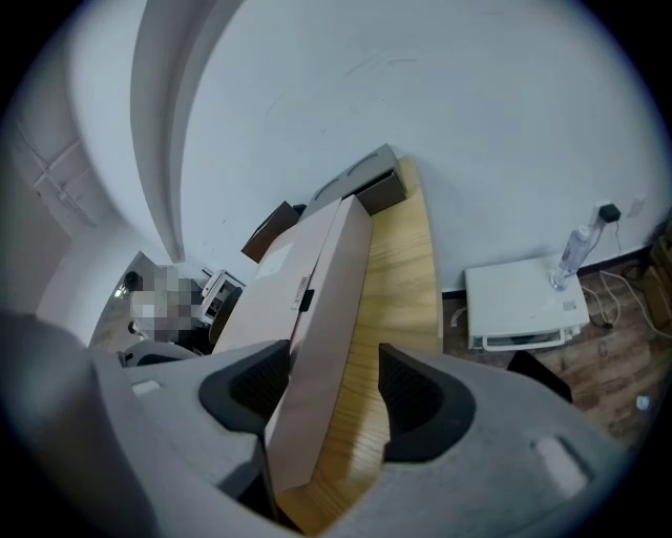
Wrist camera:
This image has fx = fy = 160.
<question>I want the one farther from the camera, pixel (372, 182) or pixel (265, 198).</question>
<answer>For pixel (372, 182) versus pixel (265, 198), the deeper object is pixel (265, 198).</answer>
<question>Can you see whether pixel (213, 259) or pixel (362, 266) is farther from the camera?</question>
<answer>Between pixel (213, 259) and pixel (362, 266), the greater distance from the camera belongs to pixel (213, 259).</answer>
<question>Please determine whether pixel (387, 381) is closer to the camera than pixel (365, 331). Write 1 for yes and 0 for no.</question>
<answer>1</answer>
